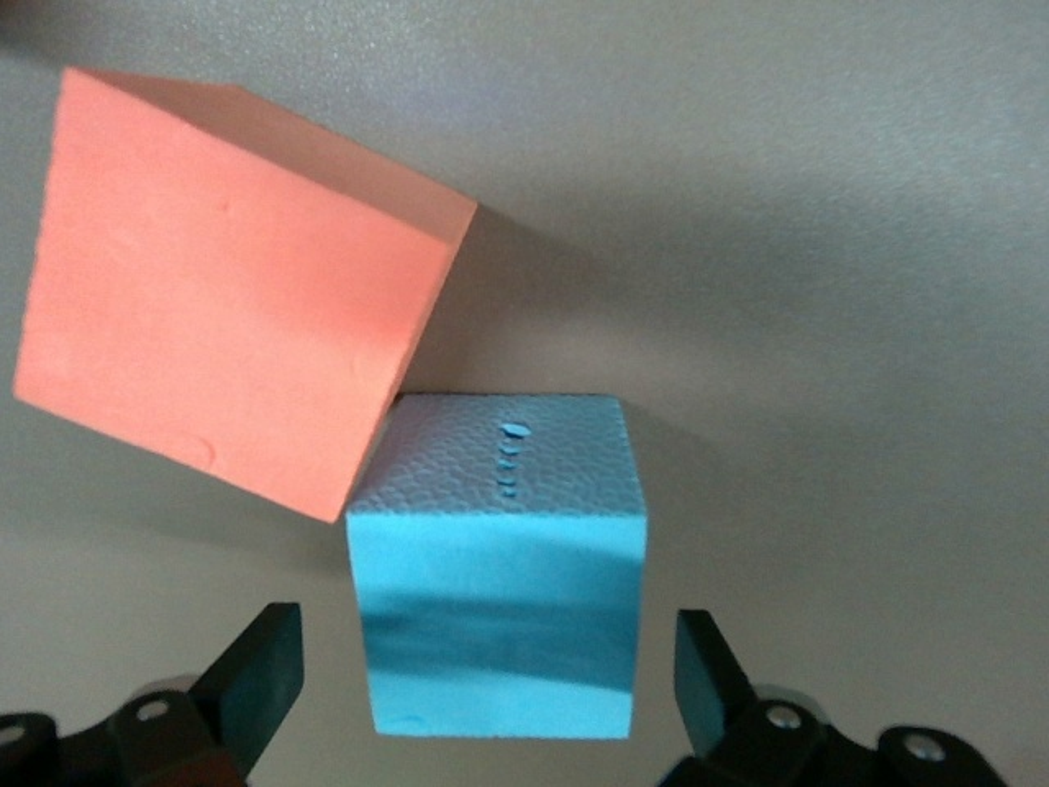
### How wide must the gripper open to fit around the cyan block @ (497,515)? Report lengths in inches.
2.3 inches

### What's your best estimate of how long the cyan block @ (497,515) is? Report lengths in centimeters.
8.3 centimeters

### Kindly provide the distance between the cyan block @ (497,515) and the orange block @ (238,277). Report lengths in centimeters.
6.3 centimeters

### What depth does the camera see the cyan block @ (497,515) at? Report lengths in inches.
4.9 inches

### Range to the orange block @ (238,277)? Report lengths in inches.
4.1 inches

